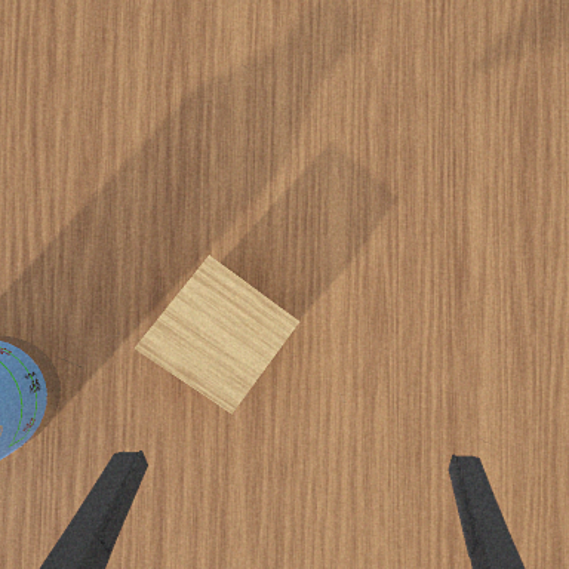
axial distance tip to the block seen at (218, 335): 0.077m
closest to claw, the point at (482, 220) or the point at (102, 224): the point at (102, 224)
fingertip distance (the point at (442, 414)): 0.178m
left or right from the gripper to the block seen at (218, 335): left
